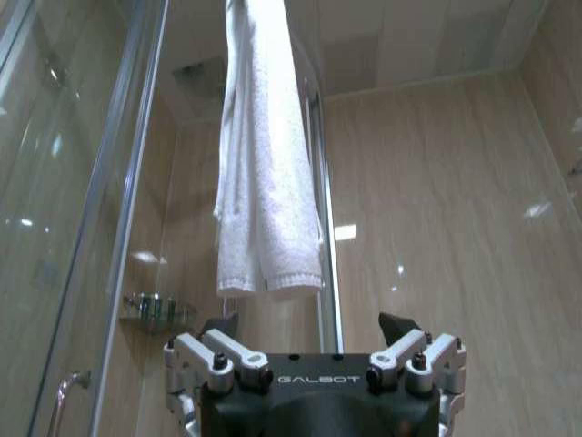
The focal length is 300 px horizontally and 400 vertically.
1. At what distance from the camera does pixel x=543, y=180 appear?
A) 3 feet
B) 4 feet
B
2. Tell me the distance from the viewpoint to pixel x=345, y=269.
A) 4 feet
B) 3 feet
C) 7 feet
A
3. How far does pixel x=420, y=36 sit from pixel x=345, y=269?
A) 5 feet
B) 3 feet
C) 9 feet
B
